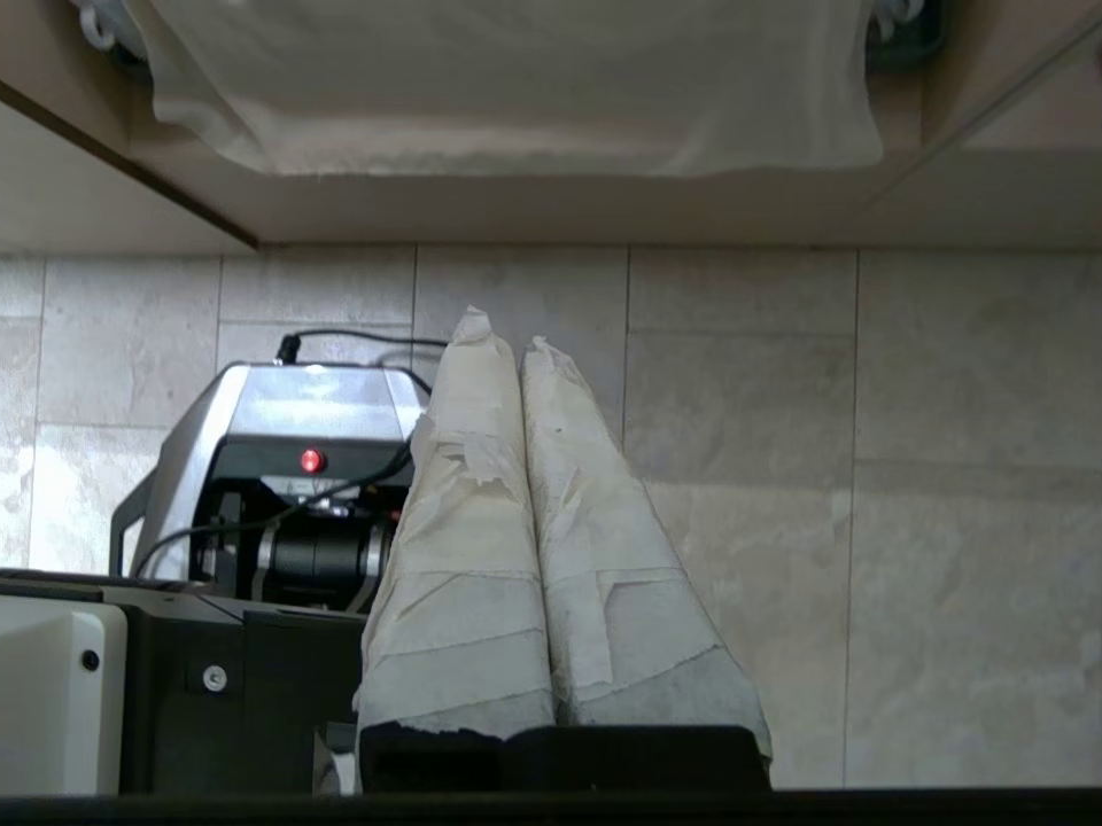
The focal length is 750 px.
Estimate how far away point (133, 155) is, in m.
0.815
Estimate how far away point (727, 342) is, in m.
1.106
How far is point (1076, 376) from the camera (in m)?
1.036
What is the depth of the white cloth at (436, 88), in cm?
71.7
